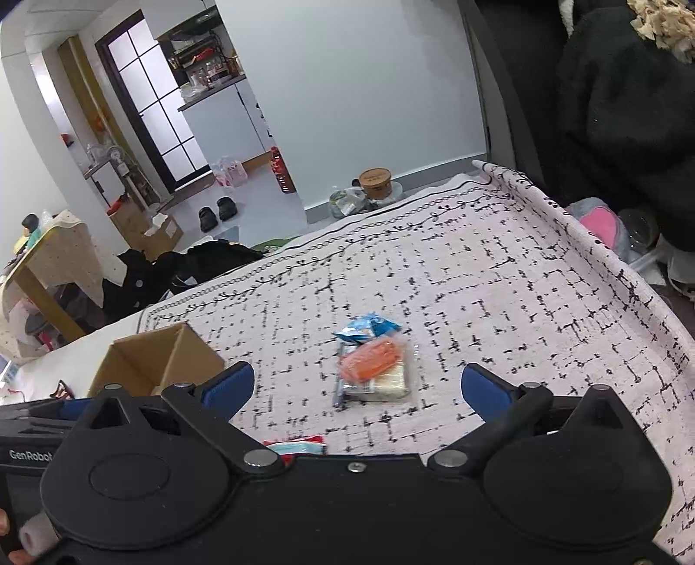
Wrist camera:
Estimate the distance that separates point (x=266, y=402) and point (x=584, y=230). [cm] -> around 38.8 cm
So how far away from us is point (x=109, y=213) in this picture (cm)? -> around 160.2 cm
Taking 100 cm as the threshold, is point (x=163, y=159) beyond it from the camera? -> yes
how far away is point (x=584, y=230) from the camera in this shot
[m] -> around 0.273 m
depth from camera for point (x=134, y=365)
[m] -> around 0.369 m
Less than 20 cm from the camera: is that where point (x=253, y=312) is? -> no
